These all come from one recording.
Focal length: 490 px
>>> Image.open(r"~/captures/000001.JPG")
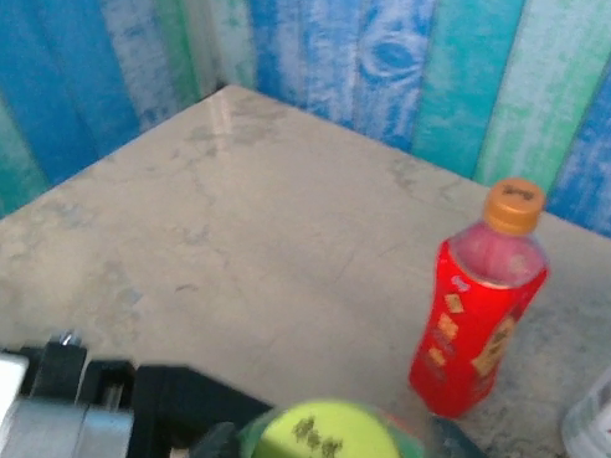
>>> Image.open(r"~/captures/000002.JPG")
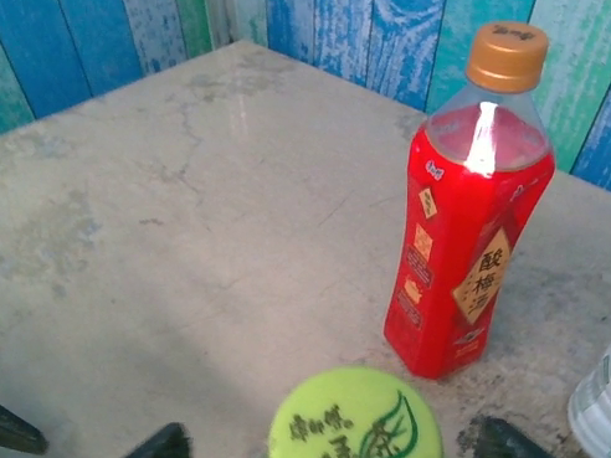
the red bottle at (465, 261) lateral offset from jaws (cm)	right 6.7
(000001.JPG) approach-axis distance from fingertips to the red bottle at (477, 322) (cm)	19.1
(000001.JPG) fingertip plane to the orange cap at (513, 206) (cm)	18.0
